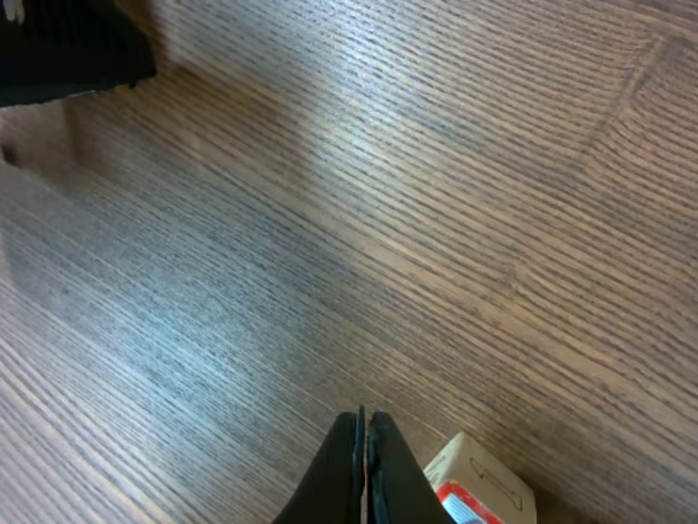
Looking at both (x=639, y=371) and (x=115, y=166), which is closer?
(x=639, y=371)

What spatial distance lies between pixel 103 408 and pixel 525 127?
0.197 meters

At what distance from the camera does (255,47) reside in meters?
0.165

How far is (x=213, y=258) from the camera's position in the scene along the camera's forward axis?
0.583 feet

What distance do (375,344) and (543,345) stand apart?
5.3cm

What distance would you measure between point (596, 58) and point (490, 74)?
0.029 metres

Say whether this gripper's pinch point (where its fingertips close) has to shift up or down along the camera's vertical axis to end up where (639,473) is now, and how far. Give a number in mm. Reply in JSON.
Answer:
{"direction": "down", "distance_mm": 27}

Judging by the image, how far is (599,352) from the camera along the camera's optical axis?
13.6 cm

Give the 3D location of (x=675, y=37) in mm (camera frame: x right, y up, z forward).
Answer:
(88, 61, 123)

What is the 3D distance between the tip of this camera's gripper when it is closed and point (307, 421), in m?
0.080

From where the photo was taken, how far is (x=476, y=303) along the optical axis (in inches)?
5.76

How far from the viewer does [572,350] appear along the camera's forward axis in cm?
13.8

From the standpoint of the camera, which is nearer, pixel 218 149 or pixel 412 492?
pixel 412 492

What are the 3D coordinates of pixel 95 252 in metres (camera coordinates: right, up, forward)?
(-0.104, 0.004, 0.197)

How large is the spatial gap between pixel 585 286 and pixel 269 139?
4.45 inches

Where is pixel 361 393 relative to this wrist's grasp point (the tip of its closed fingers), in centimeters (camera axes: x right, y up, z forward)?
(0.1, -1.1, 6.7)

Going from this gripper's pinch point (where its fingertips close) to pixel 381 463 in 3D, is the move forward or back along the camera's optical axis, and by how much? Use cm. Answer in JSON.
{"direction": "back", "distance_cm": 2.5}

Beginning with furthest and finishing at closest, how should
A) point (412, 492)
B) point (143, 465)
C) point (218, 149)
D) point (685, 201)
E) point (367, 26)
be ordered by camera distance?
point (143, 465) > point (218, 149) > point (367, 26) > point (685, 201) > point (412, 492)

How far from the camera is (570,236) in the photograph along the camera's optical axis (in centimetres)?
13.6

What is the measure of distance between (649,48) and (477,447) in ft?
0.410

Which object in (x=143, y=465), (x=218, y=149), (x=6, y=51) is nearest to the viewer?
(x=6, y=51)

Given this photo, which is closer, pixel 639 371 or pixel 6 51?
pixel 6 51

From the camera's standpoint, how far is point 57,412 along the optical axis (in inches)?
8.37

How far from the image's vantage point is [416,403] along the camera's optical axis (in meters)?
0.155

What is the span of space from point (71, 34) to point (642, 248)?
0.169 metres

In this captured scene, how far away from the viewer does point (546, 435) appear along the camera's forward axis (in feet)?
0.467

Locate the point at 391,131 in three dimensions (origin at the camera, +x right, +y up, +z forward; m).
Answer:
(0.014, 0.042, 0.151)
